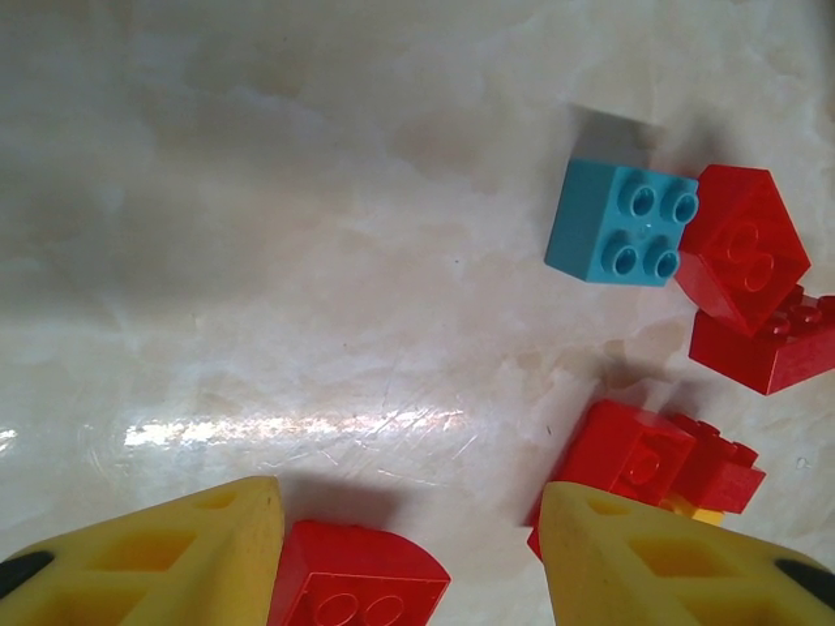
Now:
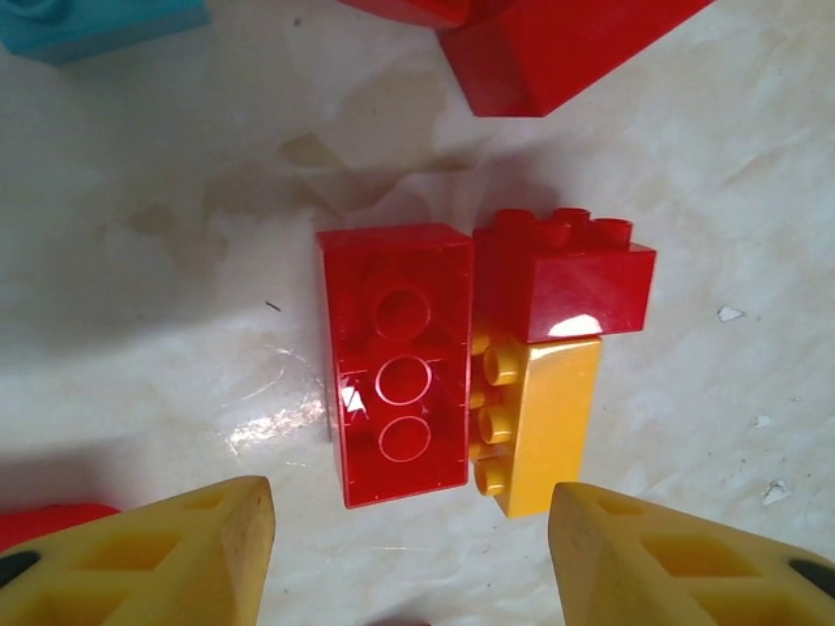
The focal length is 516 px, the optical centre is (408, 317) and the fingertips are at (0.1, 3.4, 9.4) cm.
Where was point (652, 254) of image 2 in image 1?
[762, 474]
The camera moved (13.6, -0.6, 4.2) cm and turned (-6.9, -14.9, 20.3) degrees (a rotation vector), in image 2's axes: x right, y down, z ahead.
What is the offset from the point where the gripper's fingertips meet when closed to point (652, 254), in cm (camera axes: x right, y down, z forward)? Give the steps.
Match in image 1: (762, 474)
Lens distortion: small
Corrected for the turn = (762, 474) rotated by (6.9, 14.9, -20.3) degrees = (1031, 250)
Shift in x = 1031 - 652 = 379 px
Pixels from centre = 1031 - 408 = 623 px
Depth = (focal length · move right - pixels from centre · move ahead) / shift = (516 · 13.6 - 623 · 4.2) / 379 = (7017.6 - 2616.6) / 379 = 4401 / 379 = 11.6 cm
Right of the camera = (x - centre x) · depth / focal length = (652 - 408) · 11.6 / 516 = 5.5 cm
Down from the camera = (y - centre y) · depth / focal length = (254 - 317) · 11.6 / 516 = -1.4 cm
From the fingertips = (right, down, depth) - fingertips = (5.5, -1.4, 11.6) - (0.1, 3.4, 9.4) = (5.4, -4.8, 2.2) cm
Would the fingertips close on that exact spot? no
